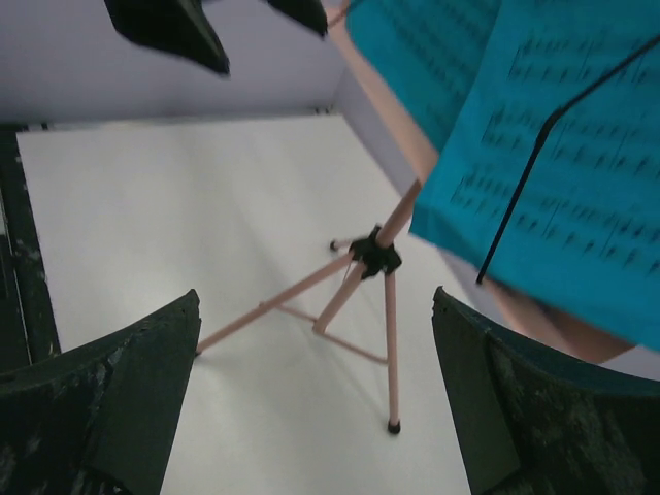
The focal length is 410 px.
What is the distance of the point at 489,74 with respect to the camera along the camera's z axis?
0.25 m

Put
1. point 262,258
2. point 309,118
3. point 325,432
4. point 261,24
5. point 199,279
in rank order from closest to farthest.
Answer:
point 325,432
point 199,279
point 262,258
point 261,24
point 309,118

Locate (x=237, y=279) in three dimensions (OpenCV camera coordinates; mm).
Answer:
(-163, 52, 693)

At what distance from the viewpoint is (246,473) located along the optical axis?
1.750 ft

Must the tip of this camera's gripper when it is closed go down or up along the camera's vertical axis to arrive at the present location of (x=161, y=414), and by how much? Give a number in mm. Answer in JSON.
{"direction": "down", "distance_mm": 27}

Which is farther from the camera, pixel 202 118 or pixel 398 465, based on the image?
pixel 202 118

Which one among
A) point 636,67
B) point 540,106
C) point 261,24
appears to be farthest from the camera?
point 261,24

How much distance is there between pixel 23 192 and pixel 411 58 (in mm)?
667

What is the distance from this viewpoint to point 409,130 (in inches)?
12.26

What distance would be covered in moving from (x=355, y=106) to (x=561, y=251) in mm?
914

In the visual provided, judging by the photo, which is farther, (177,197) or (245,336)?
(177,197)

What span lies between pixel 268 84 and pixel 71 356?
957mm

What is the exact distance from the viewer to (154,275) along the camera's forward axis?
2.128ft

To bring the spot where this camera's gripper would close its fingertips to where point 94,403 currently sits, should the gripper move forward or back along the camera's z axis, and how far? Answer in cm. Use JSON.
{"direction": "back", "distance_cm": 6.7}

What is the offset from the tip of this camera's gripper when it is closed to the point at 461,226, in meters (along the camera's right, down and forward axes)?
(0.082, -0.033, 0.089)

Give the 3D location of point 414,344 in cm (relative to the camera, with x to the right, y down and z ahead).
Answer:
(14.8, 17.3, 73.4)

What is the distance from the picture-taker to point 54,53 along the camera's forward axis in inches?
26.94

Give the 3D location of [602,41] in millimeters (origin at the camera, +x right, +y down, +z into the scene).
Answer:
(138, -106, 205)

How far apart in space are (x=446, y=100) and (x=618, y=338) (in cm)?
18.8

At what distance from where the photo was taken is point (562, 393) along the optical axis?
0.215ft

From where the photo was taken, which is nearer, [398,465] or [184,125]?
[398,465]

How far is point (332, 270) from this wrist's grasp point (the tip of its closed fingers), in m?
0.32

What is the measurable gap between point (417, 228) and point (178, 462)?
46.6 cm

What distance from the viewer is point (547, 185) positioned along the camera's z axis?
0.21m

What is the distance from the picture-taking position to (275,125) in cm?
95.9

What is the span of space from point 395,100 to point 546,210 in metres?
0.17

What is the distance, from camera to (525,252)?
21.0 centimetres
